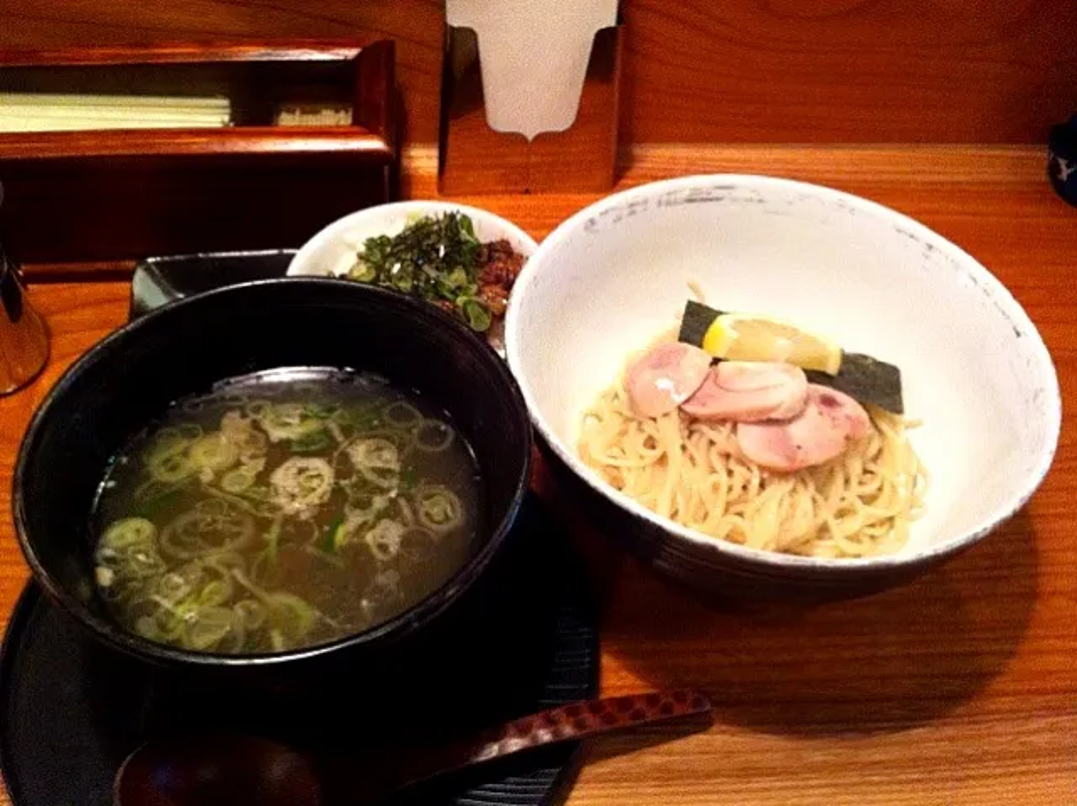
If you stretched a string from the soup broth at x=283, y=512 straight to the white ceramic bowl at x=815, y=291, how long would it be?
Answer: 25.9 cm
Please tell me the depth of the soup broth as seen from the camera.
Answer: 55.7 cm
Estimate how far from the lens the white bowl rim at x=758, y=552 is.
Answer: 51.2 cm
